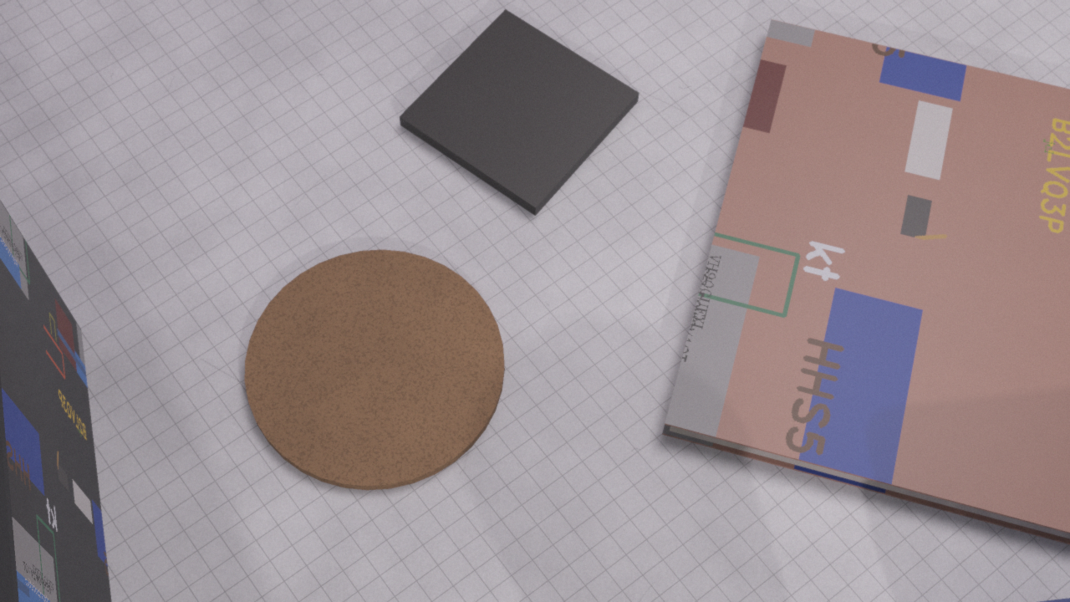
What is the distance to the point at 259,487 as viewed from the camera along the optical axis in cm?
44.8

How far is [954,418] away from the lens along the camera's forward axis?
452 mm

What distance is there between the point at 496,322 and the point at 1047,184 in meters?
0.200

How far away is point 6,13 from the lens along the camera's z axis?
1.746 feet

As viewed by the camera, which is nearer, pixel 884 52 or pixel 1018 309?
pixel 1018 309

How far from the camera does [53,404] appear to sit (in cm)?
40.8

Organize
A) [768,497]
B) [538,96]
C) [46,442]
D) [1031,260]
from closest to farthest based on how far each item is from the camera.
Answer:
[46,442], [768,497], [1031,260], [538,96]

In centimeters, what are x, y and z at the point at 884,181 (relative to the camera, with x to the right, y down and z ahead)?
(12.3, -4.2, 49.3)

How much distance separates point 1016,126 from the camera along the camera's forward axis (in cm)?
50.4

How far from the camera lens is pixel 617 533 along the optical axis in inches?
17.44

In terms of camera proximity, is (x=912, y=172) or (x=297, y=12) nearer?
(x=912, y=172)

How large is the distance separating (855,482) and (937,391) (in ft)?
0.133

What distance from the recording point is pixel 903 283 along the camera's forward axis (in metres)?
0.474

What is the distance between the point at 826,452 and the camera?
17.56 inches

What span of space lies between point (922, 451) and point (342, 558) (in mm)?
186

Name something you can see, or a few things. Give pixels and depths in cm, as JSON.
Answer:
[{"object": "tile", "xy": [519, 110], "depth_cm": 50.9}]

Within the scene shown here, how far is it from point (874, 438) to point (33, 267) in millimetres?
266

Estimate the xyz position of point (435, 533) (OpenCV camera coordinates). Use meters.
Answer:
(-0.031, 0.073, 0.442)
